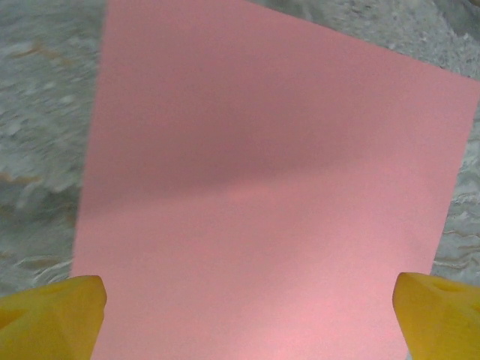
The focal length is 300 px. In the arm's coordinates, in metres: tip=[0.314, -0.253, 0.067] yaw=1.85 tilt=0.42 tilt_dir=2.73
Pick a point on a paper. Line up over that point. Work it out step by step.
Paper: at (274, 157)
Going straight down, the gripper lands at: (219, 241)
Gap right in the picture ≈ 0.027 m
Gap up in the picture ≈ 0.039 m
Picture right, in the arm's axes = (cos(yaw), sin(yaw)) = (cos(1.85), sin(1.85)) = (-0.276, 0.961)
Picture up, in the arm's axes = (-sin(yaw), cos(yaw)) = (-0.961, -0.276)
Move = gap right · picture right + gap up · picture up = 0.027 · (-0.276, 0.961) + 0.039 · (-0.961, -0.276) = (-0.045, 0.015) m
Target = tip + move = (0.314, -0.253) + (-0.045, 0.015) = (0.269, -0.238) m
Distance to move = √((-0.045)² + 0.015²) = 0.047 m
Lined up before the move (within 0.02 m)? 0.047 ≥ 0.02, so no
